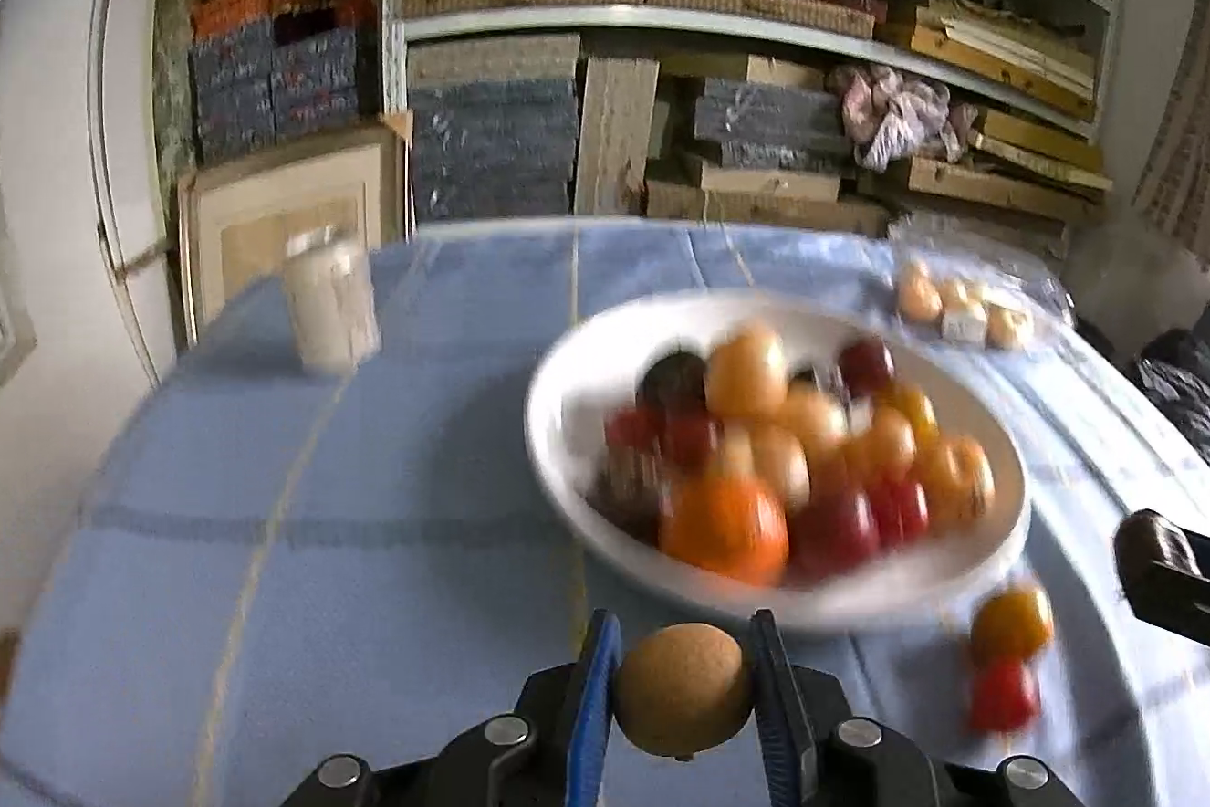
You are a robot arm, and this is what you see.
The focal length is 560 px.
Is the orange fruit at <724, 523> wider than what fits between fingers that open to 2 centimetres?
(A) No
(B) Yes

B

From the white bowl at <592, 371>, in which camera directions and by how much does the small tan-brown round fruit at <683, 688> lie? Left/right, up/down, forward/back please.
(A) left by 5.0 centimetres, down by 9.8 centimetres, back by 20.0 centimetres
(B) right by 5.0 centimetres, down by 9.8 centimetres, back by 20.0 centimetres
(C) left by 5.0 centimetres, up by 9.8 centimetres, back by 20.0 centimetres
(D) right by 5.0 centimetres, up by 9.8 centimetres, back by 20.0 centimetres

B

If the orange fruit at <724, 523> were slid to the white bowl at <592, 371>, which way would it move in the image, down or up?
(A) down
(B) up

B

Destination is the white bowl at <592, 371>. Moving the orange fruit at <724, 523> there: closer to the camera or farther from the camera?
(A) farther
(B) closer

A

